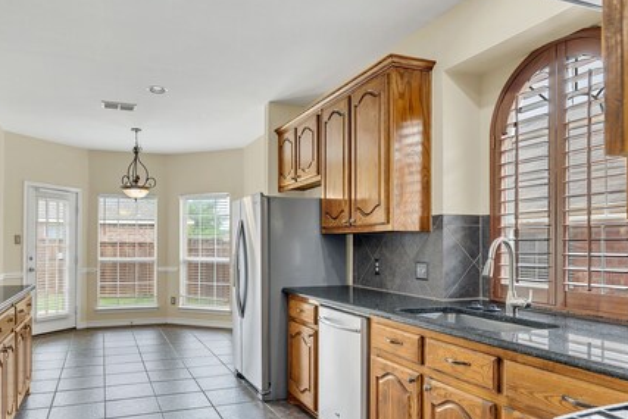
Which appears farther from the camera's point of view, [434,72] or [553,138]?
[434,72]

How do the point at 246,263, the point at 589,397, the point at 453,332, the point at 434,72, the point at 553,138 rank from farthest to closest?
the point at 246,263 > the point at 434,72 > the point at 553,138 > the point at 453,332 > the point at 589,397

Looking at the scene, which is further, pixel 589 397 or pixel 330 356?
pixel 330 356

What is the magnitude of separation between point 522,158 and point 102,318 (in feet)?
19.7

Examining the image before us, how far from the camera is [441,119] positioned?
3.12 metres

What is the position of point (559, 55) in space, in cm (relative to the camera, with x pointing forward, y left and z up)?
(275, -129, 81)

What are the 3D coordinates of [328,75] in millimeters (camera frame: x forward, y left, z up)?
(4100, -105, 1100)

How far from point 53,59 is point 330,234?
260 centimetres

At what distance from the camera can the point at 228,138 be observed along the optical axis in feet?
20.8

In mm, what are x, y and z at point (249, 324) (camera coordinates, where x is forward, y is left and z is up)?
(4009, 563, -992)

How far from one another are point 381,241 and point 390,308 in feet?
3.40

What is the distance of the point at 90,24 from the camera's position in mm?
3098

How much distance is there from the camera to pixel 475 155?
3.18 m

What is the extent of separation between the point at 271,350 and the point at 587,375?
8.45 feet

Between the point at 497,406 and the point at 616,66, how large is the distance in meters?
1.71

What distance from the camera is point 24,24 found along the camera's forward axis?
120 inches

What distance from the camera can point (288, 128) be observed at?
458 cm

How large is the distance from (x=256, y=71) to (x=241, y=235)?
139 cm

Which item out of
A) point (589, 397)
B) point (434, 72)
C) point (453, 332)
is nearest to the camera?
point (589, 397)

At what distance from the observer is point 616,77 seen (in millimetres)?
577

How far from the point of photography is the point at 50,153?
6.24 m

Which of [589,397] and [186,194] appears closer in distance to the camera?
[589,397]

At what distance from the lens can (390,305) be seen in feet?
9.44
